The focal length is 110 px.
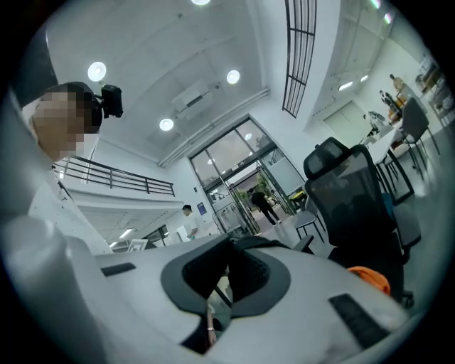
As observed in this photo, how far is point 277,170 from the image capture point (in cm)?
387.0

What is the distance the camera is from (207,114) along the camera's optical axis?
4747 millimetres

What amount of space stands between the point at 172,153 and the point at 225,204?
3252 mm

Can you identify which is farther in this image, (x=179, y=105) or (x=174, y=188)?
(x=174, y=188)

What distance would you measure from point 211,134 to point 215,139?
332mm

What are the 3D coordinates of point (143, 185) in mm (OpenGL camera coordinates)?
(-2969, -196, -3171)

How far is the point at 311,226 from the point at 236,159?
3.53 metres

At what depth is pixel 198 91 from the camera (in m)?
2.97

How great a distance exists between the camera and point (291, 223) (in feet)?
9.18

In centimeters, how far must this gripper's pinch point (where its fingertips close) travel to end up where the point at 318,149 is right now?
90.5

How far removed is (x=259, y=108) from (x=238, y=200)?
4161mm

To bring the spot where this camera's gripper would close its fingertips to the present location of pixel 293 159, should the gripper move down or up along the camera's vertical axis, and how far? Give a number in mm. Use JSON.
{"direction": "up", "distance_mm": 793}

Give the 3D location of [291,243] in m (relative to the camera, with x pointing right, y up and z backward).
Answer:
(1.267, -1.285, -1.794)

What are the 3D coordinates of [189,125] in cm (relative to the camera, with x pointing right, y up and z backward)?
(-193.7, 262.9, -473.6)

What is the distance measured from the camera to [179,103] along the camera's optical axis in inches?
127.20

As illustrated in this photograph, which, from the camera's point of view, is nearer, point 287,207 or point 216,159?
point 287,207

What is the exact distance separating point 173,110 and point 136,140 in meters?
2.15

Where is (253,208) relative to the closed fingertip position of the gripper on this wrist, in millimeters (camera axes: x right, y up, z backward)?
(1087, -1217, -4432)

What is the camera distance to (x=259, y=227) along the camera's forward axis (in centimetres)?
422.2

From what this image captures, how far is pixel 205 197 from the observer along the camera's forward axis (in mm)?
4294

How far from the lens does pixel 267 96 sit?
4.18m

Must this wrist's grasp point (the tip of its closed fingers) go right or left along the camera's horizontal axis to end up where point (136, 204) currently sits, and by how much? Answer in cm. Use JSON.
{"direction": "left", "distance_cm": 259.9}

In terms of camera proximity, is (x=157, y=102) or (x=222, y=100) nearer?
(x=157, y=102)

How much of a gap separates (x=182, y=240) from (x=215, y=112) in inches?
231.26

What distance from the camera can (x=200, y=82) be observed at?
2.95 metres
